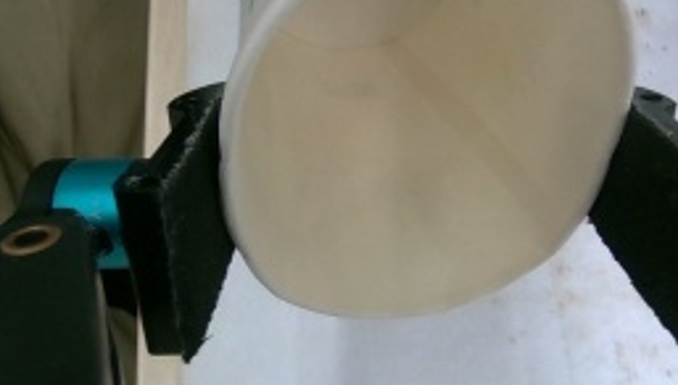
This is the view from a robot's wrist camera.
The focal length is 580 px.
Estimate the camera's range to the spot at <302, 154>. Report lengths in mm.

105 mm

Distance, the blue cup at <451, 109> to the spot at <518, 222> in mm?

I can't answer that: there isn't a blue cup in the photo.

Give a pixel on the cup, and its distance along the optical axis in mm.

<418, 88>, 128 mm

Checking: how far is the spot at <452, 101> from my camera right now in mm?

118 mm

